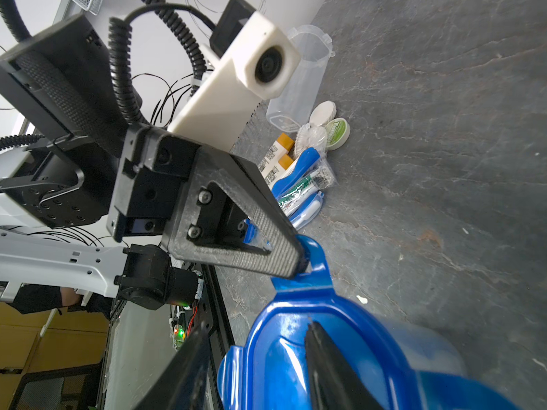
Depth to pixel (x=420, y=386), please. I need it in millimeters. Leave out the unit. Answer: 79
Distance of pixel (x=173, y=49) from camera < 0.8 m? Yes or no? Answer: yes
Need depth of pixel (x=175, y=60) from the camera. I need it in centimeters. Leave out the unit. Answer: 51.9
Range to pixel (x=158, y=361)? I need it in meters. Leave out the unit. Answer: 0.462
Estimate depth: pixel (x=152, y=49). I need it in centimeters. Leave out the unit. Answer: 49.1
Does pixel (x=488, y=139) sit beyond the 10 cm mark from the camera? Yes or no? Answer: yes
